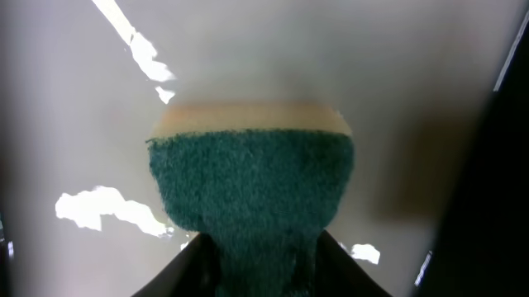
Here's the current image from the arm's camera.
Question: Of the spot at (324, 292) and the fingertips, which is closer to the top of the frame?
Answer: the fingertips

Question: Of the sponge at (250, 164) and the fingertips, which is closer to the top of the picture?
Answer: the sponge at (250, 164)

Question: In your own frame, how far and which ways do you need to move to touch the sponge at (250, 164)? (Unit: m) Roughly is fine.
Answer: 0.00 metres left; 0.04 metres up; 0.01 metres back

